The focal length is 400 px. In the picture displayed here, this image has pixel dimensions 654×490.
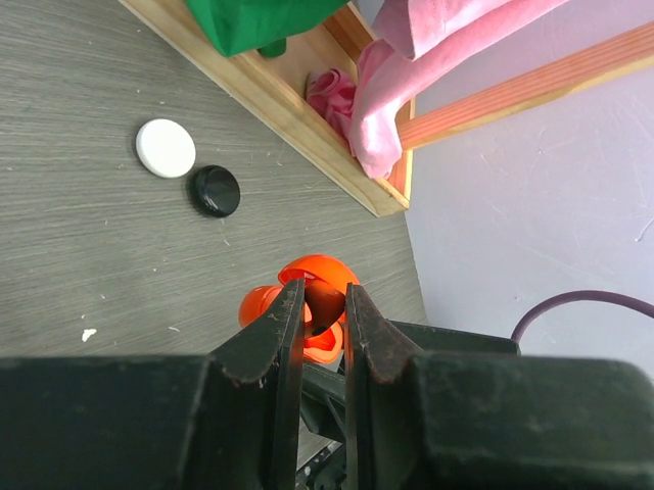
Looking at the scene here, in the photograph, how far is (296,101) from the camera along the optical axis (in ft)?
1.367

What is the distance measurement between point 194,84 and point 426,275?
49.7cm

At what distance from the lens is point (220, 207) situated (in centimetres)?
35.9

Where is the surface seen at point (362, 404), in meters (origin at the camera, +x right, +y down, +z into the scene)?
(0.005, 0.025, 0.063)

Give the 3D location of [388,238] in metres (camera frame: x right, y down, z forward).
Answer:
(0.096, -0.013, 0.626)

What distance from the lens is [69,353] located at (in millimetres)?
265

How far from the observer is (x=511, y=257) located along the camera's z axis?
2.067 feet

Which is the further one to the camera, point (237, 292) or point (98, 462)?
point (237, 292)

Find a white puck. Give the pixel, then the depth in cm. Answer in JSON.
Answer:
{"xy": [166, 148], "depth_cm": 32.9}

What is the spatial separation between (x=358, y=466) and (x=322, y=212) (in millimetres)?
438

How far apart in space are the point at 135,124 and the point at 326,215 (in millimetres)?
248

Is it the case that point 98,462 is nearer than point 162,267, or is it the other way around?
point 98,462

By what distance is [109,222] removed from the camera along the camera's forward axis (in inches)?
11.79

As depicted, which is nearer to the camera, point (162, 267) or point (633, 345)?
point (162, 267)

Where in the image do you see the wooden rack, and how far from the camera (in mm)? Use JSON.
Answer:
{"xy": [296, 112], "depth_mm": 425}

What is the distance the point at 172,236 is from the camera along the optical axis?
33.8 cm

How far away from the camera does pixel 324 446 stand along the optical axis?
437 millimetres

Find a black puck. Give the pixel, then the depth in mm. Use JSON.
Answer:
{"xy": [216, 191], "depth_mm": 358}

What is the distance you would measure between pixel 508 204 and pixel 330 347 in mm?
536

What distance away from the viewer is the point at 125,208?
31.1 centimetres
